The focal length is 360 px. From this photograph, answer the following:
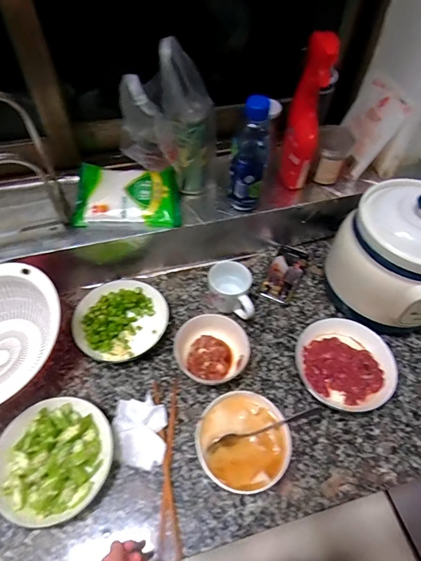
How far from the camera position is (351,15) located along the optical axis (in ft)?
2.440

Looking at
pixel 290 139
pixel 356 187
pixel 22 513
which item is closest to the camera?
pixel 22 513

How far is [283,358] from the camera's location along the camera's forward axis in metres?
0.665

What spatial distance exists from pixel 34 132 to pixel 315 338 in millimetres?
603

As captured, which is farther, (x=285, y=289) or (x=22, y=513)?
(x=285, y=289)

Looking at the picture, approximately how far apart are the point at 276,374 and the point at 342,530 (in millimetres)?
822

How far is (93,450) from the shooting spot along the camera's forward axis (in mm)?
554

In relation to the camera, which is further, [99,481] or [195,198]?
[195,198]

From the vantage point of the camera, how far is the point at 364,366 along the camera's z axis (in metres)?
0.629

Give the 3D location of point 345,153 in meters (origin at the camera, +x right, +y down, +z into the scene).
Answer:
(0.281, -0.263, 0.746)

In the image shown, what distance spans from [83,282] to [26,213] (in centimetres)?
17.2

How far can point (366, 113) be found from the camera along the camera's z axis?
71.6 centimetres

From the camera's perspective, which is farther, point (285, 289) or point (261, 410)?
point (285, 289)

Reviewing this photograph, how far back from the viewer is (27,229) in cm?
66.0

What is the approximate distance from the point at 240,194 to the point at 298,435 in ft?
1.434

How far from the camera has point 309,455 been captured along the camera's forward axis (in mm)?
570

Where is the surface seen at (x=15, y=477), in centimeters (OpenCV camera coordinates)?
(-27.9, 28.2, 51.4)

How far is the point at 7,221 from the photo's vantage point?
653 mm

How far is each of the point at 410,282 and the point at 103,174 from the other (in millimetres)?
595

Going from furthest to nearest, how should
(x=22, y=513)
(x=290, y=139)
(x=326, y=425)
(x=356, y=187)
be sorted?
1. (x=356, y=187)
2. (x=290, y=139)
3. (x=326, y=425)
4. (x=22, y=513)

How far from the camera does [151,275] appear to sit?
770 mm

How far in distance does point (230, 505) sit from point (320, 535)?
80.9cm

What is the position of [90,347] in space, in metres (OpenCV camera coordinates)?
(-0.218, 0.122, 0.652)
